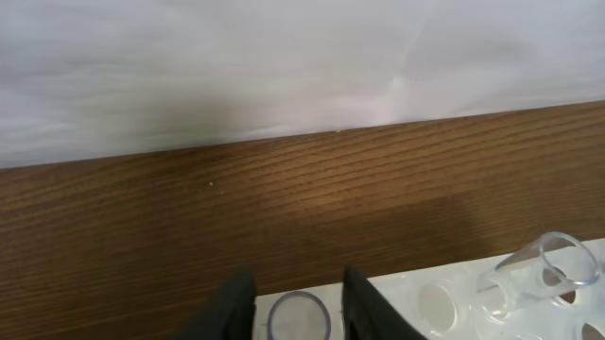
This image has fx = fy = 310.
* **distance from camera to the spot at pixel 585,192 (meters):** 0.264
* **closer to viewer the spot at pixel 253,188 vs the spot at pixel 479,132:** spot at pixel 253,188
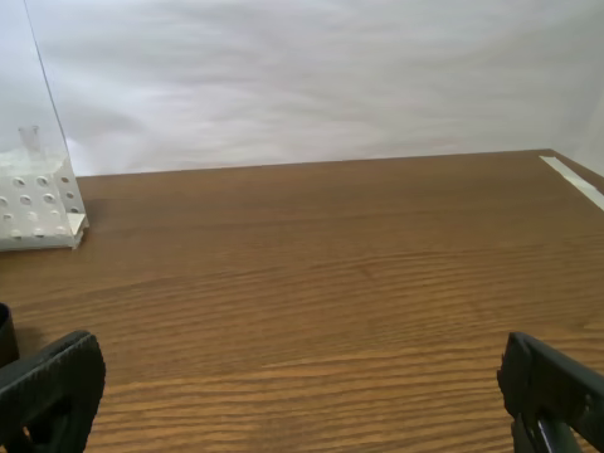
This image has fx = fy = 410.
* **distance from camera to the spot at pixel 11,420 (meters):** 0.069
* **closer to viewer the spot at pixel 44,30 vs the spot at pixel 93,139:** spot at pixel 44,30
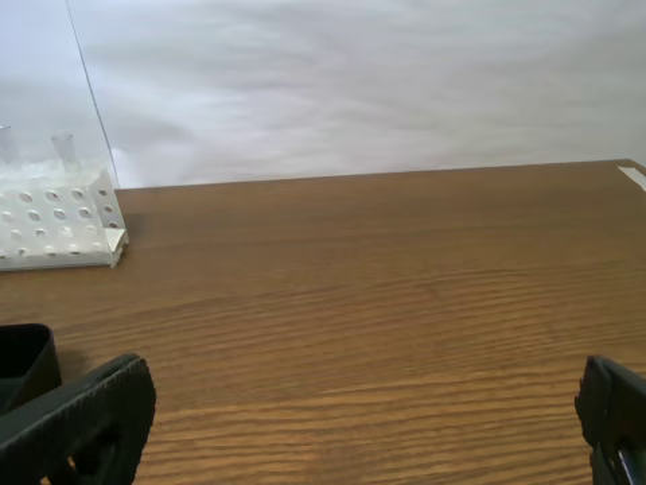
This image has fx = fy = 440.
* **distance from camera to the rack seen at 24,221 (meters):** 0.432
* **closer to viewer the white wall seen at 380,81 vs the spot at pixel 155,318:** spot at pixel 155,318
